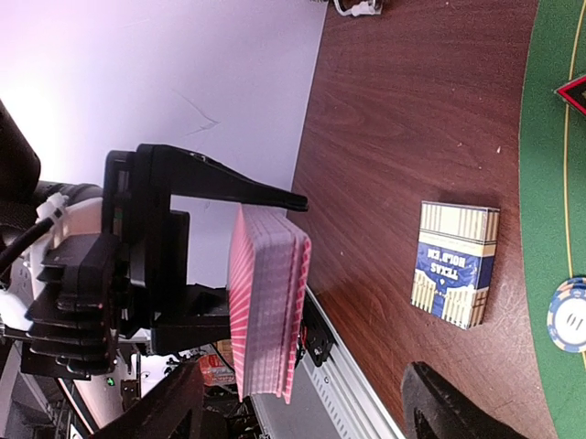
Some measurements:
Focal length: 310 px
Depth reading at the spot at pixel [39, 283], in cm? Round it.
6 cm
Depth reading at the spot at pixel [493, 328], in cm? Round it.
19 cm
Depth reading at the spot at pixel [474, 248], in cm? Round it.
19 cm
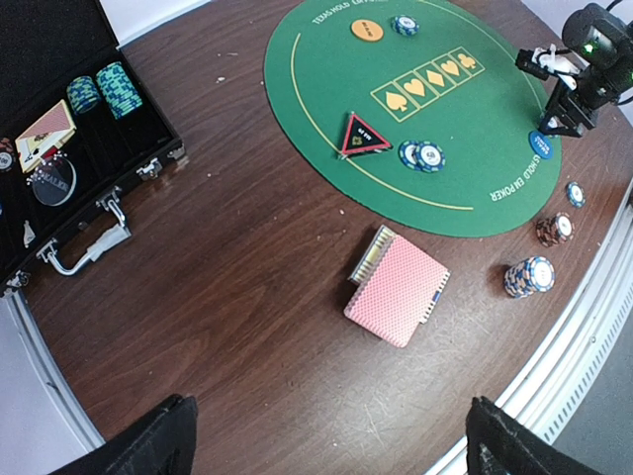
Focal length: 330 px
Depth reading at the spot at pixel [105, 373], in cm? Round it.
28 cm
Depth reading at the spot at pixel [426, 109], in cm? Round it.
41 cm
Depth reading at the spot at pixel [546, 392], in cm? Round it.
34 cm
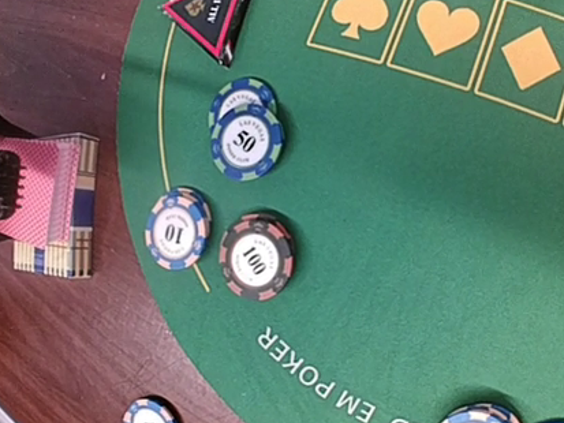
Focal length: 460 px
Depth reading at the spot at pixel [174, 219], in cm? Round it.
25 cm
Depth reading at the spot at pixel [74, 272], in cm? Round it.
27 cm
Depth reading at the spot at pixel [209, 82], in cm? Round it.
26 cm
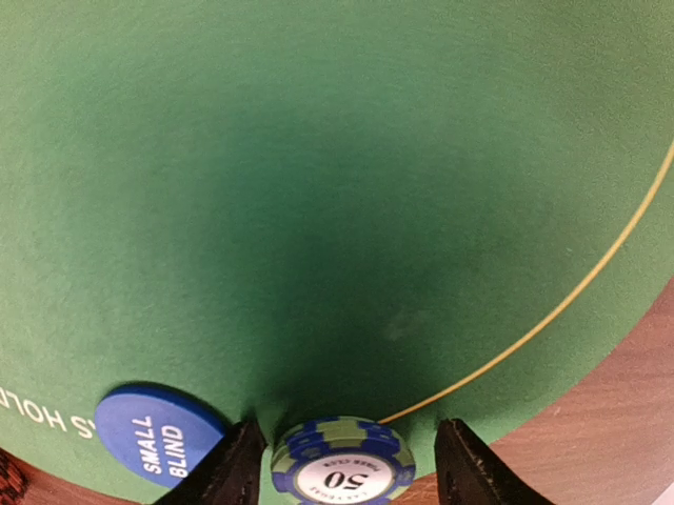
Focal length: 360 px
Depth reading at the spot at pixel [507, 229], in cm? Round it.
8 cm
Depth reading at the spot at pixel [103, 324], in cm? Round it.
8 cm
Depth reading at the spot at pixel [108, 109], in cm? Round it.
6 cm
